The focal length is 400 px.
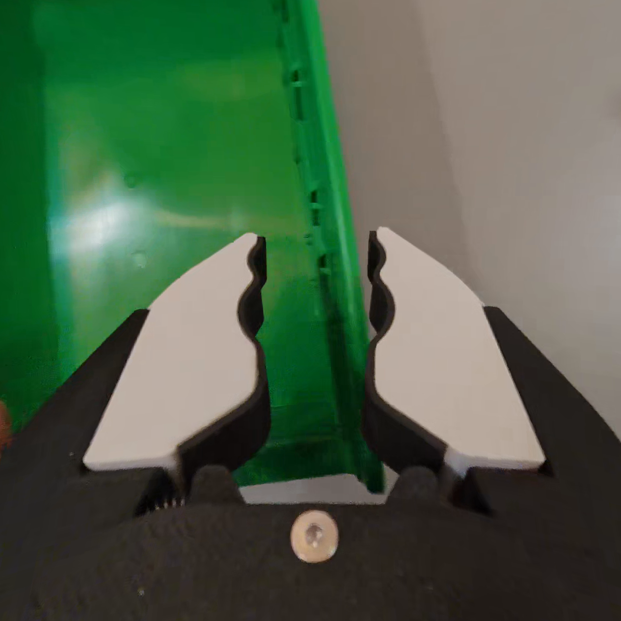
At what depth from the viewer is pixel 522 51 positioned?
0.675ft

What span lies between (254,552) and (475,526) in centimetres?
2.8

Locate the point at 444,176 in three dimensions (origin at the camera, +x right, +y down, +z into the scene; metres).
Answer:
(0.074, -0.076, 0.209)

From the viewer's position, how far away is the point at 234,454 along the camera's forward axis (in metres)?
0.076

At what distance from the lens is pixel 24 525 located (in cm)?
6.0

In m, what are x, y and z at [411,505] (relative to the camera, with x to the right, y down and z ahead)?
(0.014, 0.026, 0.057)

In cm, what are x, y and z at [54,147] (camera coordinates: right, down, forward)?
(-14.3, -9.4, 21.6)

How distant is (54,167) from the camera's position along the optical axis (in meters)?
0.216

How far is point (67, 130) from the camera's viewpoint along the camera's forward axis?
0.216 m

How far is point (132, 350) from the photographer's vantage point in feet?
0.279

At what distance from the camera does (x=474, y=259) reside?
0.207 m

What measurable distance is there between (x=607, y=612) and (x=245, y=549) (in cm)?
4.1

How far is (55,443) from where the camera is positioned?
2.73 inches

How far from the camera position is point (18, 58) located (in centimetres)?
21.9
